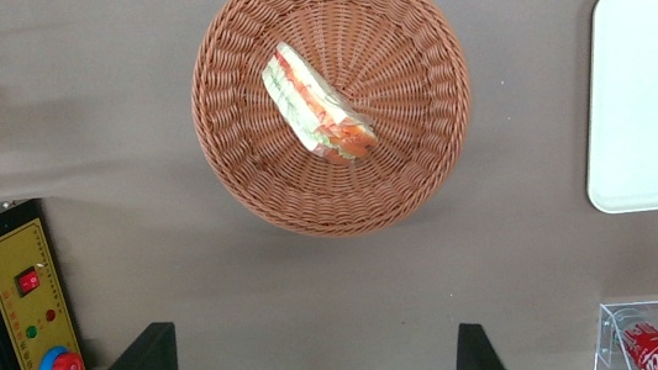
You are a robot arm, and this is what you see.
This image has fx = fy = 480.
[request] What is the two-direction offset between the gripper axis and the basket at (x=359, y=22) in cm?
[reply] right: 1.8 cm / up: 16.0 cm
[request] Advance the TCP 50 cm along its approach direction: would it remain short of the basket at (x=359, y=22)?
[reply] no
